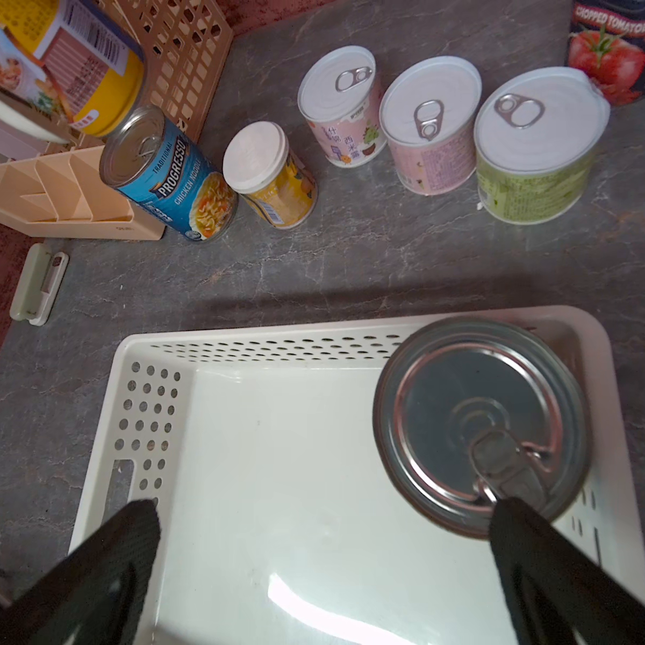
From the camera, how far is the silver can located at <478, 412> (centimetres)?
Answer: About 15.7 cm.
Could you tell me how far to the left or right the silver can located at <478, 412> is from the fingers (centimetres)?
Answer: 6.9 cm to the right.
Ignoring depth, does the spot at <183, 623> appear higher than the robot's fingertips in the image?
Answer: No.
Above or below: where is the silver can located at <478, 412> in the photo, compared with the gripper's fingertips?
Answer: Above.
